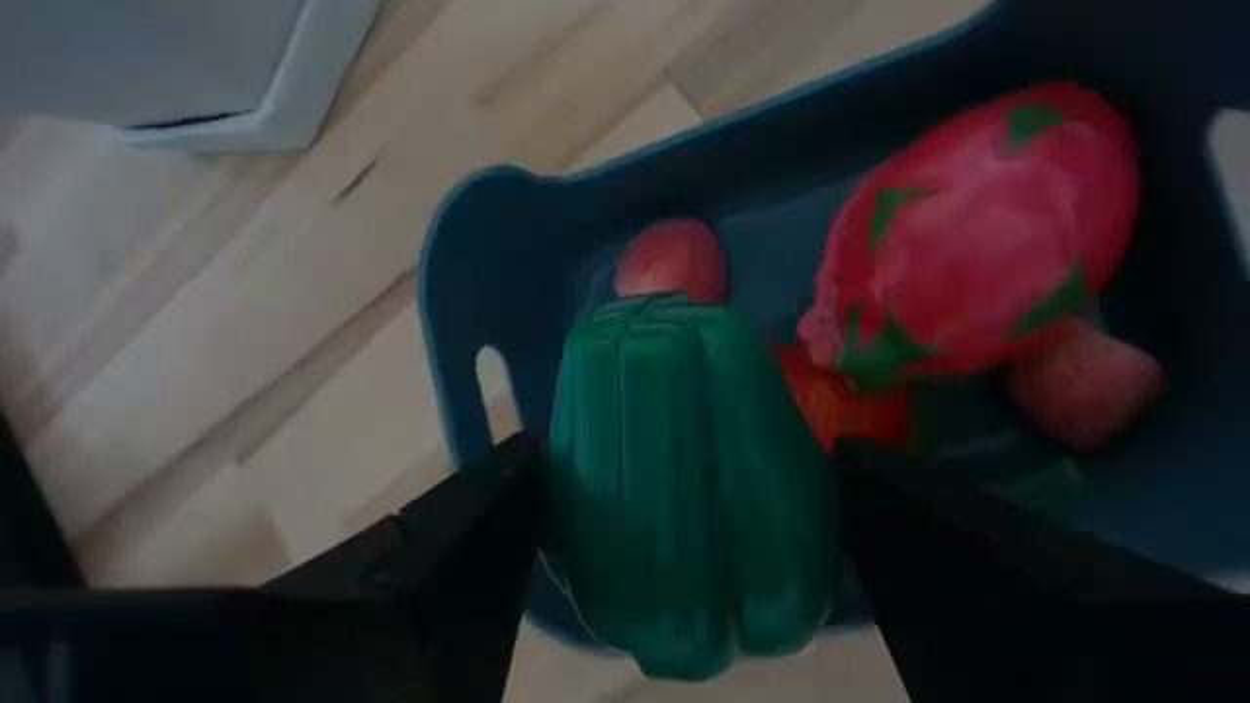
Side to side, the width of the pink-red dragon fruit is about 0.046 m.
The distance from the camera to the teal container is 0.142 m.
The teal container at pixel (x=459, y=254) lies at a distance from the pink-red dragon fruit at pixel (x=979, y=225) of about 0.105 m.
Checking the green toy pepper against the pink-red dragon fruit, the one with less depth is the green toy pepper.
